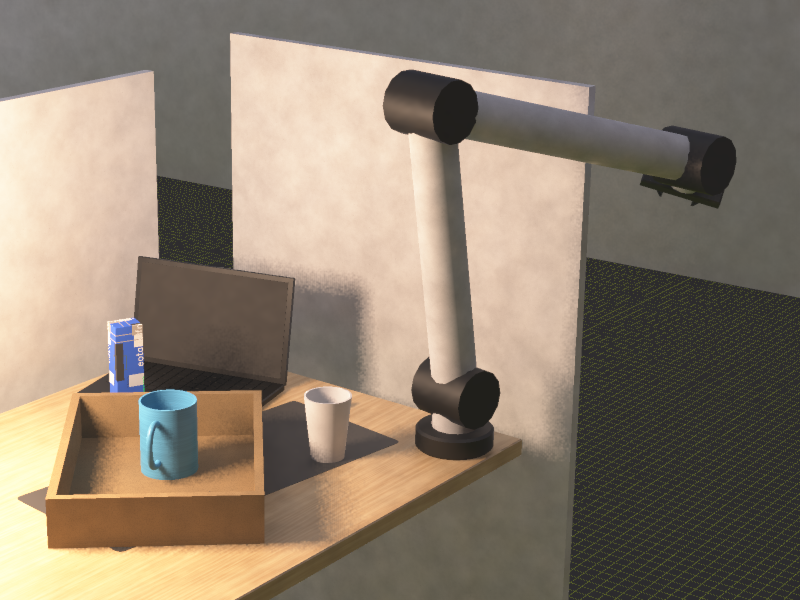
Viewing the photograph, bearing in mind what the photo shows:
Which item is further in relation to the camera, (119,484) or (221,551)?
(119,484)

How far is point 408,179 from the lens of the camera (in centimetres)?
298.6

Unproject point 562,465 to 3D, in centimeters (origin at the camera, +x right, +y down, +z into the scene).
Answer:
(27.7, 28.2, 293.8)

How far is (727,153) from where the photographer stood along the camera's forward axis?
276.2 centimetres

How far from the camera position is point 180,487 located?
2.589 meters

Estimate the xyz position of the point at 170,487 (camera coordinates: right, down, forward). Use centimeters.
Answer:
(-34.4, 28.1, 258.8)

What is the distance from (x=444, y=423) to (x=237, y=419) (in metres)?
0.336

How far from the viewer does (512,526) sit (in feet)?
9.960

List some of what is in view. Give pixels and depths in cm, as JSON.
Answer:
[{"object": "cup", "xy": [327, 422], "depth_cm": 266.2}, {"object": "mug", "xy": [168, 434], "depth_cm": 259.0}]

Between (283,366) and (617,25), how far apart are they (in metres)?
3.265

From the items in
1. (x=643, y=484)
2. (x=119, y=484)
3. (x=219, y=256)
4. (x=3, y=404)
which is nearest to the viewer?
(x=119, y=484)

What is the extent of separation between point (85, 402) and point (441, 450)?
571 millimetres

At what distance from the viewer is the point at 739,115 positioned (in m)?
5.759

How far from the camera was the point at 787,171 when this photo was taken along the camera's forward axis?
18.759 feet

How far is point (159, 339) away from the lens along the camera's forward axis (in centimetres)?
305.9

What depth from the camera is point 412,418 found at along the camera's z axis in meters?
2.873

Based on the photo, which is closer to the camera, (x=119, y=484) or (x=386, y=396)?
(x=119, y=484)

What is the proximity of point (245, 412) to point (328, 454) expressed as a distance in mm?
173
